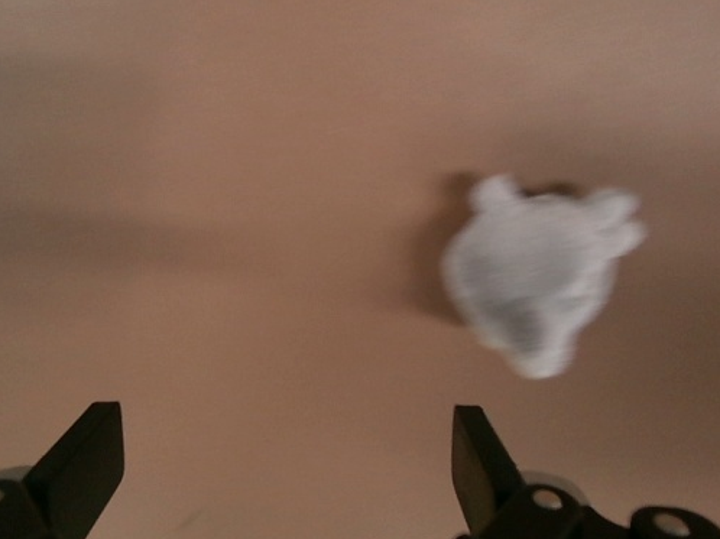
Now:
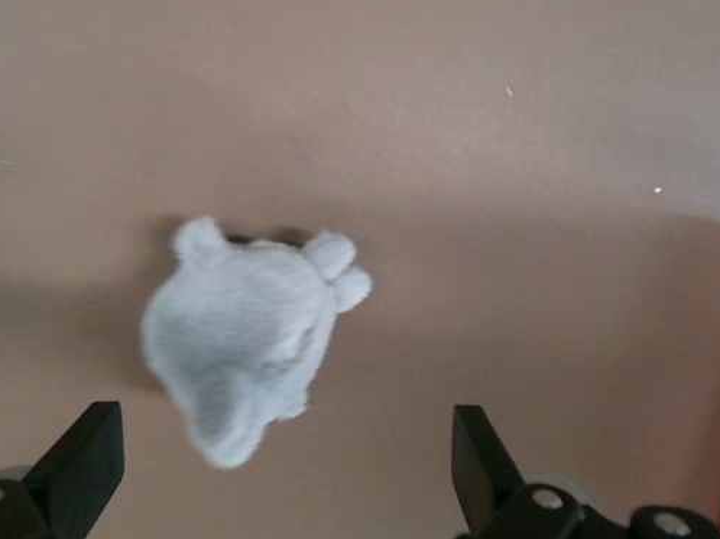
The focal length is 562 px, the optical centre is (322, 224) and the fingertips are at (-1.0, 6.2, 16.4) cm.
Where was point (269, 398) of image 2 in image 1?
[567, 326]
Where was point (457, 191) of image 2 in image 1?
out of view
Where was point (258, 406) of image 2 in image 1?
[559, 333]
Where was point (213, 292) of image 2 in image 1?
[510, 240]
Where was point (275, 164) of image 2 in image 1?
[553, 124]
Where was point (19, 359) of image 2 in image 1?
[347, 289]
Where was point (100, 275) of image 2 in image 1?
[406, 222]
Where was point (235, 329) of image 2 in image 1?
[533, 271]
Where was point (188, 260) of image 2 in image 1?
[485, 212]
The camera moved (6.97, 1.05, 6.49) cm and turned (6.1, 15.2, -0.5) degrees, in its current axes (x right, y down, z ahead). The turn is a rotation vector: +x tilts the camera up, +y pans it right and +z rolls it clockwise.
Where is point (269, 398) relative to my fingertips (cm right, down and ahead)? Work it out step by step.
Match in image 1: (567, 326)
Lens distortion: small
Without the rotation = (567, 326) rotated by (-6.1, -15.2, 0.5) degrees = (407, 381)
Disparity in x = 407 - 269 = 138 px
Pixels from centre = 407 - 322 = 85 px
Depth = (focal length * move right - pixels from centre * move ahead) / disparity = (562 * 6.97 - 85 * 6.49) / 138 = (3917.14 - 551.65) / 138 = 3365.49 / 138 = 24.4 cm
Right of the camera = (x - centre x) * depth / focal length = (269 - 322) * 24.4 / 562 = -2.3 cm
Down from the camera = (y - centre y) * depth / focal length = (398 - 224) * 24.4 / 562 = 7.6 cm
Offset = (right, down, depth) - fingertips = (-2.3, 7.6, 24.4) - (-1.0, 6.2, 16.4) = (-1.3, 1.4, 8.0) cm
Would closing now pinch that exact spot? no
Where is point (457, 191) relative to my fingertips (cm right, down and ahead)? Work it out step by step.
Match in image 1: out of view, so can't triangulate
Estimated depth ~ 32.3 cm
Right of the camera = (x - centre x) * depth / focal length = (457 - 322) * 32.3 / 562 = 7.8 cm
Down from the camera = (y - centre y) * depth / focal length = (191 - 224) * 32.3 / 562 = -1.9 cm
Offset = (right, down, depth) - fingertips = (7.8, -1.9, 32.3) - (-1.0, 6.2, 16.4) = (8.8, -8.1, 15.9) cm
Would closing now pinch that exact spot? no
